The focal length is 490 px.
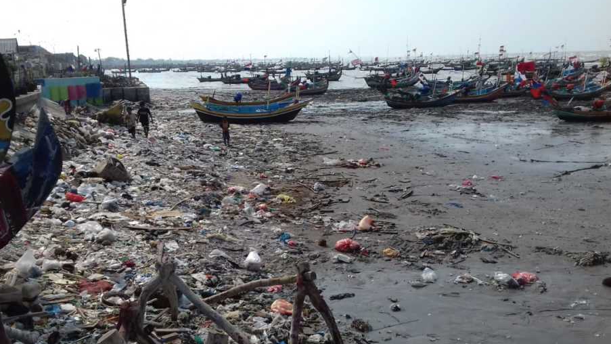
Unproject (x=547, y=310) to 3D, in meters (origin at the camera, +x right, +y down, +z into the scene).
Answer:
(2.66, 1.52, 5.51)

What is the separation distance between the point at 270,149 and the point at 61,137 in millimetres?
6577

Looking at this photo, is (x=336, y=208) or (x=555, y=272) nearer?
(x=555, y=272)

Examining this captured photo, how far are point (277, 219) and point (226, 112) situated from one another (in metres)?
14.3

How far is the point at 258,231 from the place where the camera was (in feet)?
25.4

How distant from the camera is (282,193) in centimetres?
1012

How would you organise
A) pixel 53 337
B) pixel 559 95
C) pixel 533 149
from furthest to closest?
pixel 559 95 > pixel 533 149 > pixel 53 337

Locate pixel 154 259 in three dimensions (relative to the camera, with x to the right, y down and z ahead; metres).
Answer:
(-1.76, 1.01, 5.70)

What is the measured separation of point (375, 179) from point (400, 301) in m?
6.12

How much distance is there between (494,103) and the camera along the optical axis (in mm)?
32315

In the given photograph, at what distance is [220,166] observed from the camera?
12.5 m

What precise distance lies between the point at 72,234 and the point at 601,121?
22.6m

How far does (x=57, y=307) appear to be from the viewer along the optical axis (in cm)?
417

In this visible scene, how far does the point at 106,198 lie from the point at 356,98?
30.7m

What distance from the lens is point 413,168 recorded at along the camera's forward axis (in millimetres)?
13145

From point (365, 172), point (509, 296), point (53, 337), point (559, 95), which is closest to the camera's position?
point (53, 337)

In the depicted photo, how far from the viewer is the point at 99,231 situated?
20.7 feet

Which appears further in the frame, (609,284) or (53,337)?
(609,284)

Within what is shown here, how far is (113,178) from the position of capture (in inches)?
346

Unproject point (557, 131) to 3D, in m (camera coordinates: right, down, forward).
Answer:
(10.23, -1.66, 20.41)

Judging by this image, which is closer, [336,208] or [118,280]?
[118,280]

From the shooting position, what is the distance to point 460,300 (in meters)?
5.75

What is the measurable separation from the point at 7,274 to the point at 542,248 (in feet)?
22.6
